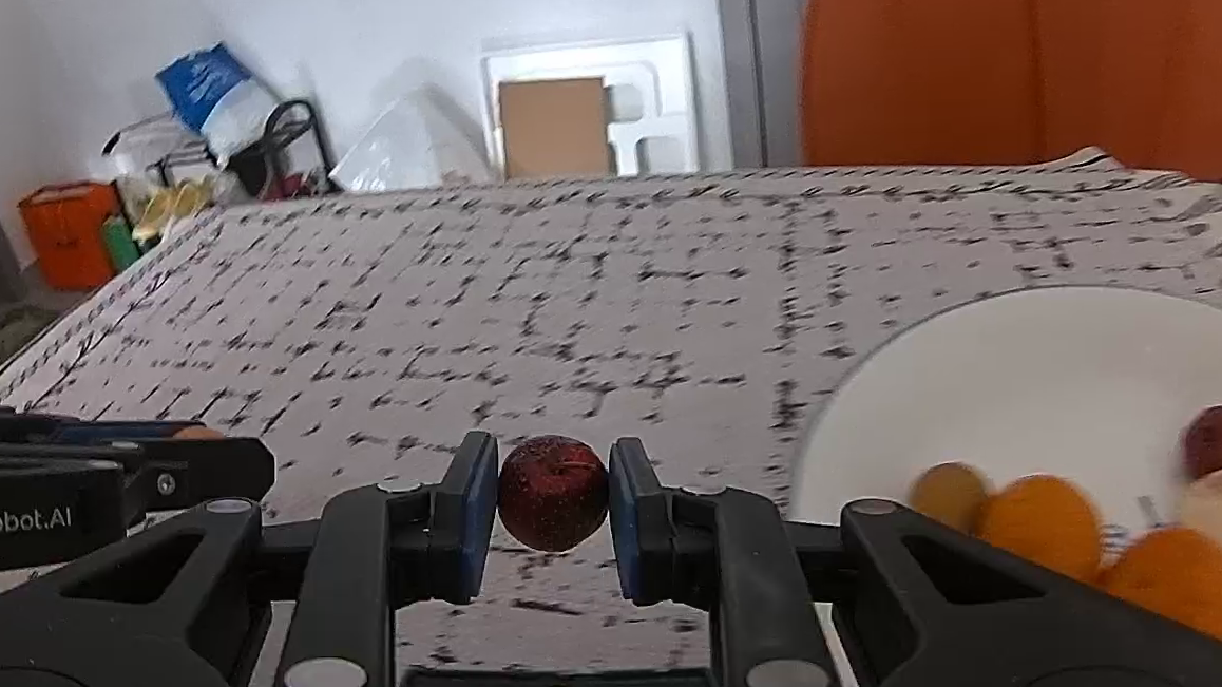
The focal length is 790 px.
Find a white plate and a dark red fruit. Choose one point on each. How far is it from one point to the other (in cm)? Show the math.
White plate: at (1084, 384), depth ≈ 22.2 cm
Dark red fruit: at (550, 479), depth ≈ 12.3 cm
Offset across the image ≈ 18.0 cm
Depth offset = 22.2 - 12.3 = 9.9 cm
Straight-line distance = √(offset across the image² + depth offset²) = √(18.0² + 9.9²) = 20.5 cm
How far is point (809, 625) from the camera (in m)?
0.064
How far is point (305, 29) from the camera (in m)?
1.844
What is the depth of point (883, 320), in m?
0.302
